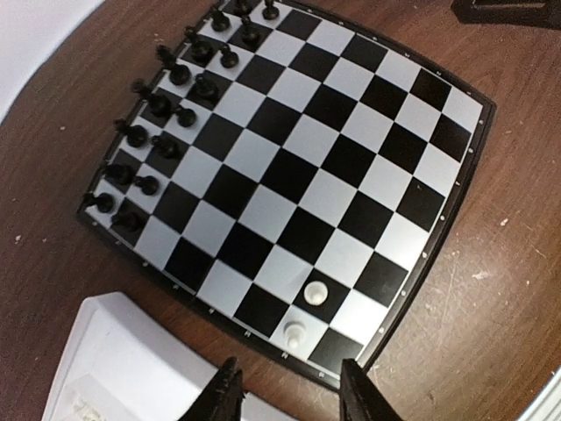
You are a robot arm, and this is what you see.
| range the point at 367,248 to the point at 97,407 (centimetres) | 27 |
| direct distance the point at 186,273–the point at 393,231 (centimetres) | 16 |
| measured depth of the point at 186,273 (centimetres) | 21 |
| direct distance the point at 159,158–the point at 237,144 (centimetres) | 7 |
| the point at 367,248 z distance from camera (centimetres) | 20 |
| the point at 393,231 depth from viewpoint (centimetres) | 20 |
